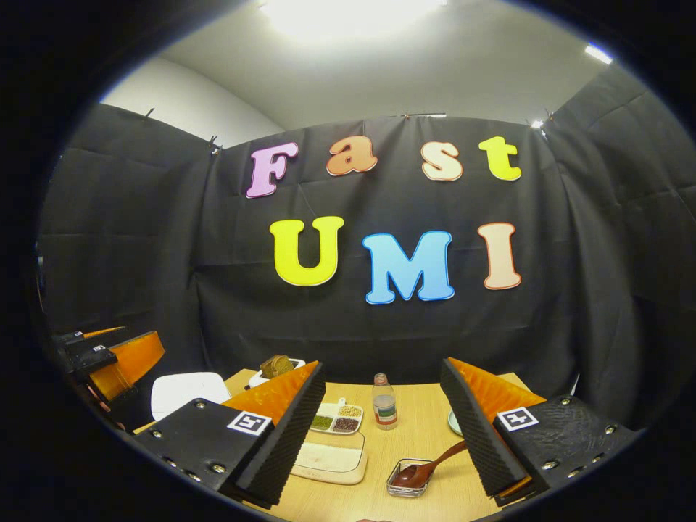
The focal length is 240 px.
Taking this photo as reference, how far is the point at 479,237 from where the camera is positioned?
811mm

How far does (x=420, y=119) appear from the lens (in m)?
0.965

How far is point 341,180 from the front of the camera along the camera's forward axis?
0.970 m

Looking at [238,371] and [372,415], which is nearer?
[372,415]

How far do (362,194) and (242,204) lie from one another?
573 millimetres

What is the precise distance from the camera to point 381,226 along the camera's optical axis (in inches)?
35.70

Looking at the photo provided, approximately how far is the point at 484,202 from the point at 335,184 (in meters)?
0.650

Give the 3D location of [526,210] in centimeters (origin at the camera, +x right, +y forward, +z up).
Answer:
(76.3, 77.1, 25.9)

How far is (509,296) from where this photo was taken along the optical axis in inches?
29.18

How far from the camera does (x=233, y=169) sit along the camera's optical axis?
3.408ft

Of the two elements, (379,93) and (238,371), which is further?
(379,93)

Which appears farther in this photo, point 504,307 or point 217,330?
point 217,330

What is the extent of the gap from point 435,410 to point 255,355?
79.5cm

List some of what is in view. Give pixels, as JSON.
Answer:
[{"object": "small clear dish", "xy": [411, 483]}]

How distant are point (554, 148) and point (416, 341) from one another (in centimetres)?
135.0

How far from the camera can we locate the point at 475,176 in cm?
85.6

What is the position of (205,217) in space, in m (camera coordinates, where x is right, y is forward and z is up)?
(-0.747, 1.029, 0.251)

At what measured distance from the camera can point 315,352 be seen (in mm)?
893
